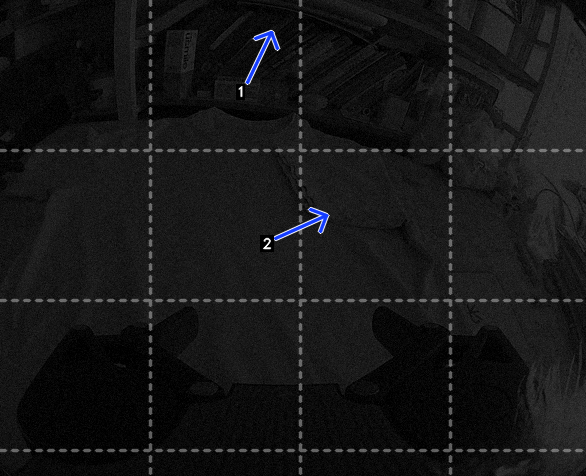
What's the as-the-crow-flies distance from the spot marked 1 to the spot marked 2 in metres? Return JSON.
{"estimate_m": 0.419}

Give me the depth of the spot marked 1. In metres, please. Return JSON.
{"estimate_m": 0.432}

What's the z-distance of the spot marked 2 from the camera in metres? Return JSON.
{"estimate_m": 0.314}

